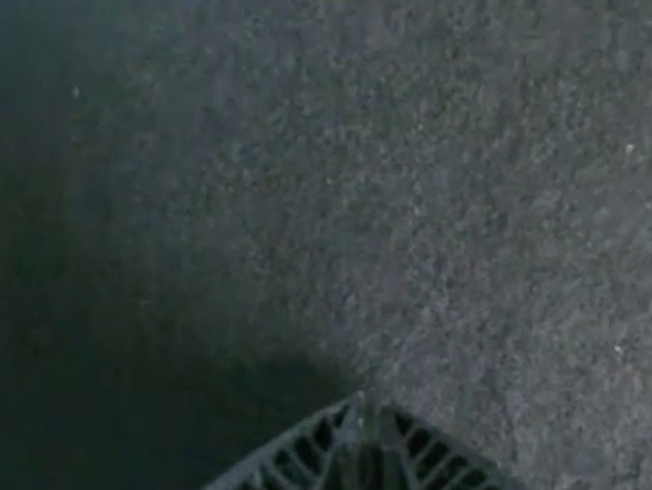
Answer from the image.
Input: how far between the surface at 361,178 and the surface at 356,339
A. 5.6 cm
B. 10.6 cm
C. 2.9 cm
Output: C
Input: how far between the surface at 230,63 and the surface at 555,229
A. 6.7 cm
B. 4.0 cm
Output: A
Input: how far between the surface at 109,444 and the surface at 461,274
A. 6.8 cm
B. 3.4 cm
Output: A
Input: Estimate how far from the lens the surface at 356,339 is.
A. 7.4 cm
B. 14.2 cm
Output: B
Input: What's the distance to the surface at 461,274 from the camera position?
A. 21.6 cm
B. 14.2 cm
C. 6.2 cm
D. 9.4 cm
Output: B
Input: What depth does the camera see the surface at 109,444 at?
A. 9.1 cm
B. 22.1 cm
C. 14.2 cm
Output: C
